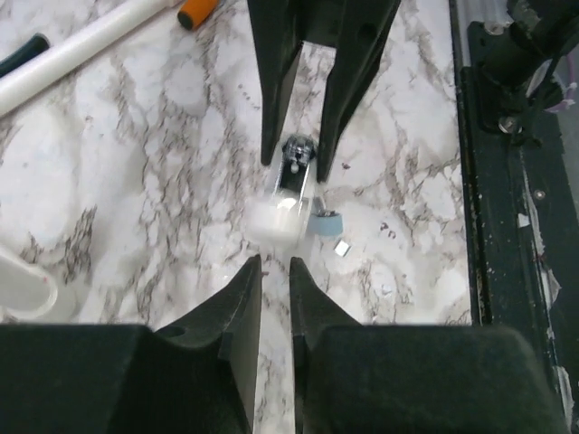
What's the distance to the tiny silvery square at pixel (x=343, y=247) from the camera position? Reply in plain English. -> The distance between the lens and the tiny silvery square at pixel (x=343, y=247) is 356 millimetres.
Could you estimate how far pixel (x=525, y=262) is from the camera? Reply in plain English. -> By my estimate, pixel (x=525, y=262) is 382 millimetres from the camera.
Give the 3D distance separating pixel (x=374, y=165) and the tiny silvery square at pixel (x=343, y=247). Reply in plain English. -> Measured in 3D, the distance from pixel (x=374, y=165) to the tiny silvery square at pixel (x=343, y=247) is 108 millimetres.
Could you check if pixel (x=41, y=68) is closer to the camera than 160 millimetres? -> no
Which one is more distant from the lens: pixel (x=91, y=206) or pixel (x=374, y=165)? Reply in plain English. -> In terms of distance to the camera, between pixel (x=91, y=206) and pixel (x=374, y=165) the larger belongs to pixel (x=374, y=165).
